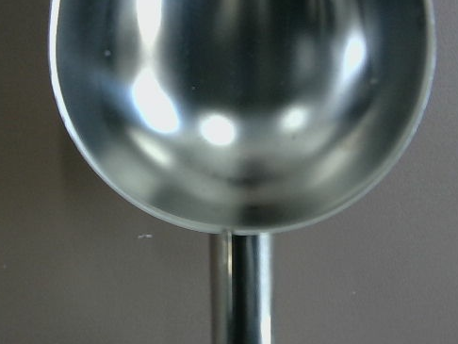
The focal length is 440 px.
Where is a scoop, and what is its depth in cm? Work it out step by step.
Position in the image: (242, 73)
Edge pixels: (84, 156), (399, 156)
Apparent size = 399 - 84 = 315 px
Actual size ≈ 9.4 cm
Distance from the camera = focal length × actual size / apparent size = 440 × 9.4 / 315 = 13.1 cm
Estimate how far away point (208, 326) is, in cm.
19.5
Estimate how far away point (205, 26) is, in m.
0.131
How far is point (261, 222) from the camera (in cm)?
11.5
